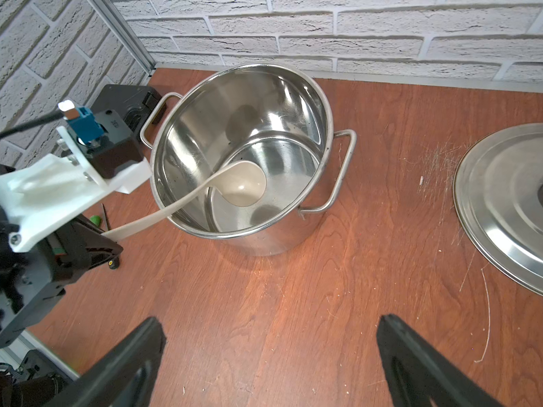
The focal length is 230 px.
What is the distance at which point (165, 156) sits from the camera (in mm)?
374

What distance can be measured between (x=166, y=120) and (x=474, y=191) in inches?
19.67

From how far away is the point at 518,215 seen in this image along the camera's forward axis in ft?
1.07

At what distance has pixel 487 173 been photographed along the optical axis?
1.182 ft

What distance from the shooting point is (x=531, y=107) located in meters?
0.39

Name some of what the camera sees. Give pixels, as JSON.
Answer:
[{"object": "steel pot", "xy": [267, 244]}]

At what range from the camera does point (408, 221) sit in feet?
1.24

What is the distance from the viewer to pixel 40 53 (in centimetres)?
53.1

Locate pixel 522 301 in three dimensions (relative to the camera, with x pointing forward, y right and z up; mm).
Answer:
(310, 341, -123)

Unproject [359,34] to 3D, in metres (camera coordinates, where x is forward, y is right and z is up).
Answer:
(0.451, 0.176, 0.316)

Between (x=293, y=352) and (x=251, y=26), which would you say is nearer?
(x=293, y=352)

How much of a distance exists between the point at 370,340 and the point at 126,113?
2.254ft

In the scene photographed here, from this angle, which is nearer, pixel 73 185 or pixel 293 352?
pixel 73 185

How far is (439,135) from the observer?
1.358 ft

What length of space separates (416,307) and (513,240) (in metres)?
0.16

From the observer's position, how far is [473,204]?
352 mm

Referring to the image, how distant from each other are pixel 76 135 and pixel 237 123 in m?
0.32

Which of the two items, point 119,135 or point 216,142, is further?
point 216,142
